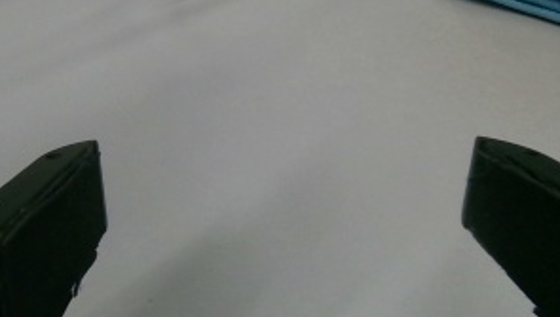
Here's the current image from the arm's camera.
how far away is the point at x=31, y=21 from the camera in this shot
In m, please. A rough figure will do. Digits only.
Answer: 0.19
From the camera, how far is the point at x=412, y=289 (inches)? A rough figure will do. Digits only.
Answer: 6
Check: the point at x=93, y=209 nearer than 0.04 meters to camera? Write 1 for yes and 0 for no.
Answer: 0
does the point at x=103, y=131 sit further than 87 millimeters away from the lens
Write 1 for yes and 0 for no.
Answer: 1
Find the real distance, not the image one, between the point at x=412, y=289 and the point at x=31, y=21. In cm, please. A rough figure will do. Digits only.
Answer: 21
